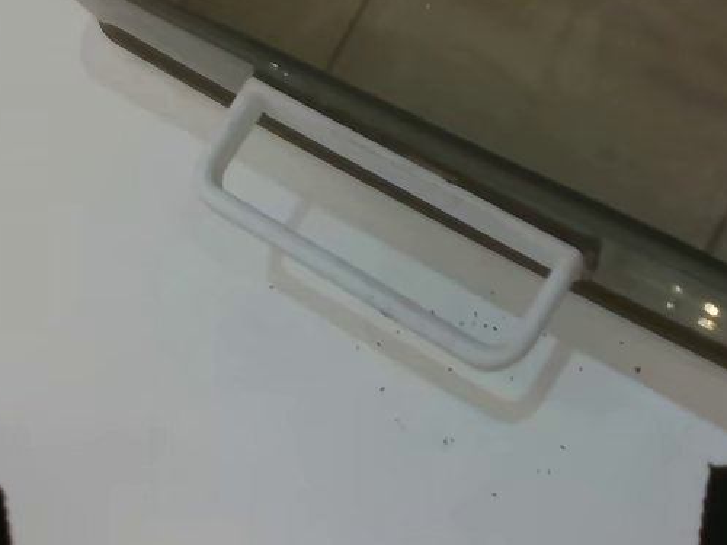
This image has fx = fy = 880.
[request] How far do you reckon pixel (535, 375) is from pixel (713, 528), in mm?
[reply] 195 mm
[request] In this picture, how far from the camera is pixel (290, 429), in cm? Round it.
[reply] 32 cm
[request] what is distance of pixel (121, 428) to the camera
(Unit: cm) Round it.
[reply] 33 cm
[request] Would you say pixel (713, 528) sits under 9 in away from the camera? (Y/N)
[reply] Y
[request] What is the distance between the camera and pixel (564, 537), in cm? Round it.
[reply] 29 cm
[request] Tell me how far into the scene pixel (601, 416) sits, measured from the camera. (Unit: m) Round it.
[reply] 0.29 m
